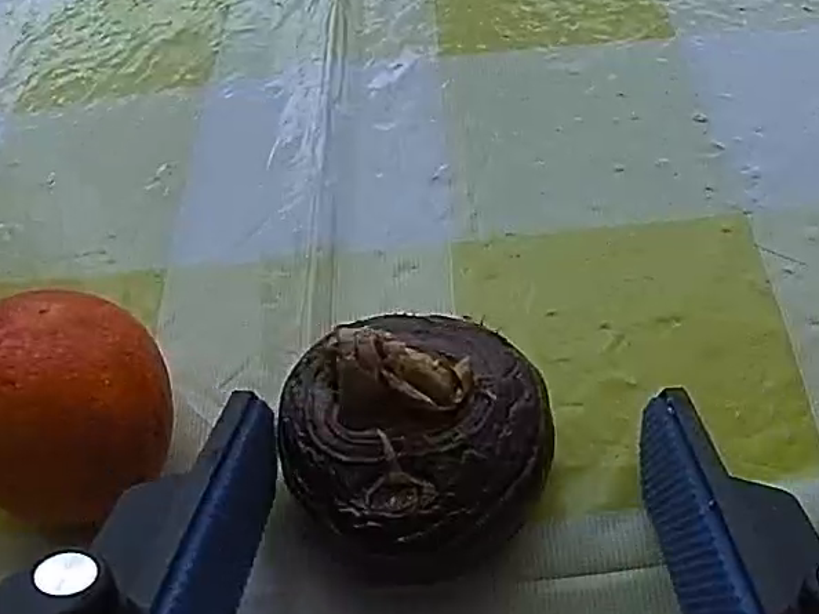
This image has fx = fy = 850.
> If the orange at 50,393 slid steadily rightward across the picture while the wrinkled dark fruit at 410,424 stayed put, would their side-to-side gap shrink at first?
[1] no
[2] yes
[2]
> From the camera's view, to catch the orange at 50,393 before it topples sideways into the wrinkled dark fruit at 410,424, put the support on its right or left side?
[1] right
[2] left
[1]
